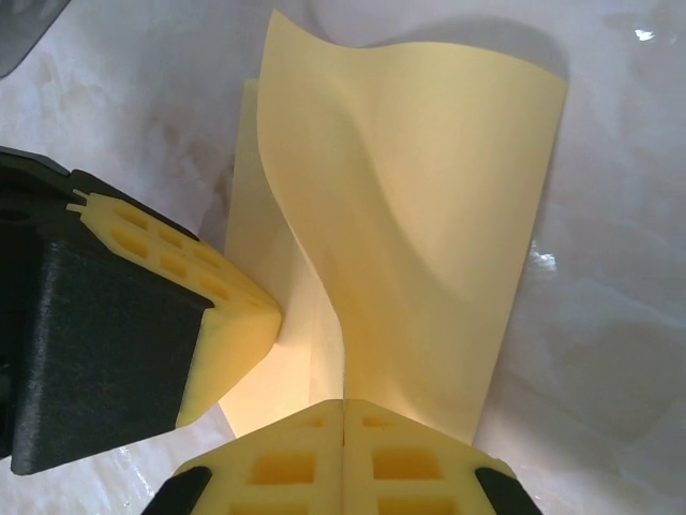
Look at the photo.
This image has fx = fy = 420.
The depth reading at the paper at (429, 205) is 10.8 cm.
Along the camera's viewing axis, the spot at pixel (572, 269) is 9.4 cm out.
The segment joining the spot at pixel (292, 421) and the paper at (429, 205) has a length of 6.1 cm.
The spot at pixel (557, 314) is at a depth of 9.6 cm.
